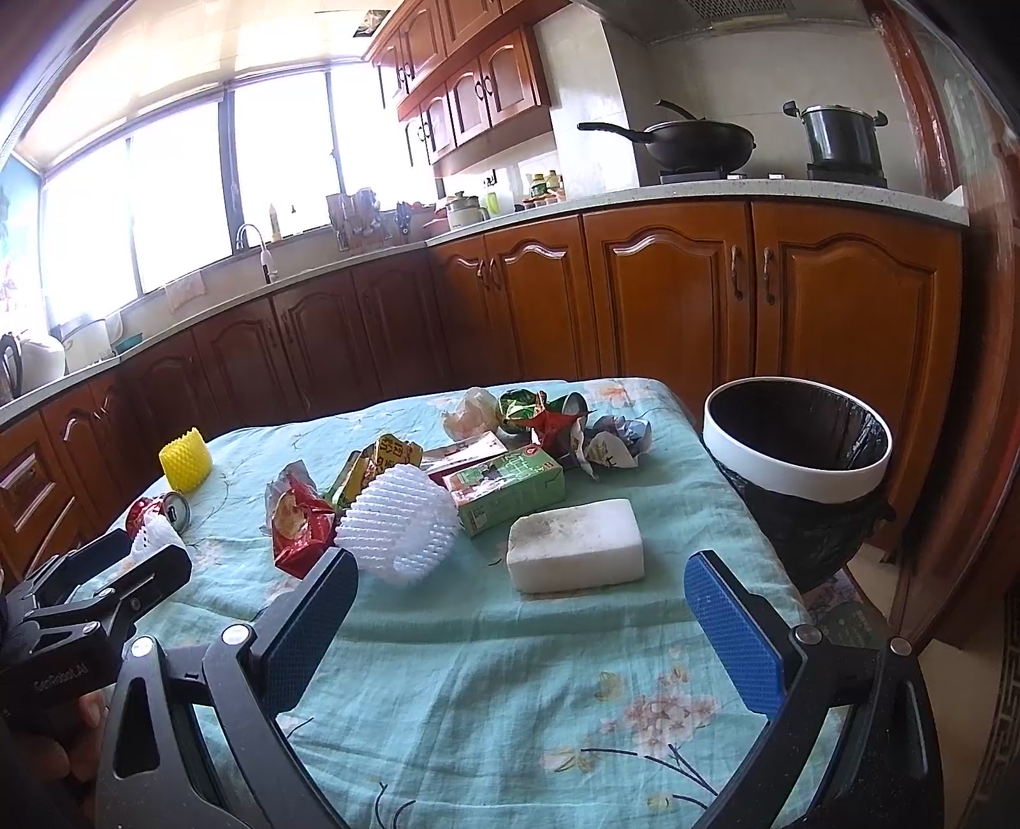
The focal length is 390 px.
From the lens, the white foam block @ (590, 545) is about 8.2 in away.
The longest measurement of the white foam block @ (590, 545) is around 3.0 in.
